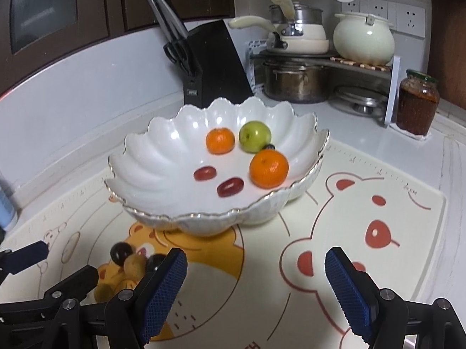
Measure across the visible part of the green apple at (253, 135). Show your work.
Real size ≈ 4.8 cm
Edge pixels: (241, 146), (266, 125)
Size in the image = √((266 - 241)² + (146 - 125)²) = 33 px
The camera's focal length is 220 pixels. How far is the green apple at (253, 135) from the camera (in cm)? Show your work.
Depth = focal length · real size / size in the image = 220 · 4.8 / 33 = 32.0 cm
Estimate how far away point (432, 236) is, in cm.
19.8
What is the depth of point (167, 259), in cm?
10.0
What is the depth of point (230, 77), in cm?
45.7
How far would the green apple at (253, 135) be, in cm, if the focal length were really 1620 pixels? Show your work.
Depth = focal length · real size / size in the image = 1620 · 4.8 / 33 = 235.6 cm
